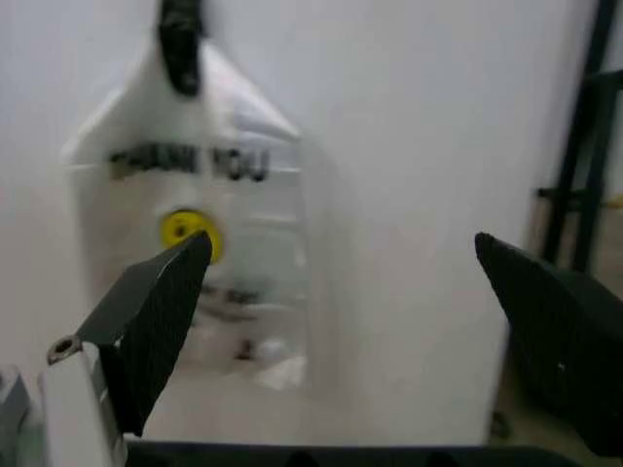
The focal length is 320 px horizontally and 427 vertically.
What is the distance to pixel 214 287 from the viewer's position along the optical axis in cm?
44.3

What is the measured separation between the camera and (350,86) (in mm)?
427

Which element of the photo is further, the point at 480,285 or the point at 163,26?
the point at 480,285

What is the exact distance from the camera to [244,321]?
0.446 m

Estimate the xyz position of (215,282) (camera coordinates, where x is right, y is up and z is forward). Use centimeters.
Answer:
(-12.7, -4.9, 44.2)

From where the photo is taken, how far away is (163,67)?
1.348 feet

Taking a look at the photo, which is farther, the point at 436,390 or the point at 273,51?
the point at 436,390

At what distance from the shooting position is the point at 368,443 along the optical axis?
0.562 m

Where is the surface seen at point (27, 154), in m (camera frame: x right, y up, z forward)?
(-0.398, 0.087, 0.449)

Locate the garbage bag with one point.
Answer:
(194,224)

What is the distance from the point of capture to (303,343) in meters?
0.452

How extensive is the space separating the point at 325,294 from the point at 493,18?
0.363m

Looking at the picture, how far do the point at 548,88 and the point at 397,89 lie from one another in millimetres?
207

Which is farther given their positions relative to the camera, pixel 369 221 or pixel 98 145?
pixel 369 221

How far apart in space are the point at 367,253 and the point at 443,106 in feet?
0.615

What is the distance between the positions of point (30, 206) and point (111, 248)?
141 mm

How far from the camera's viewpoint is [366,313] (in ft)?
1.661

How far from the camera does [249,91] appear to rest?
39.2 cm
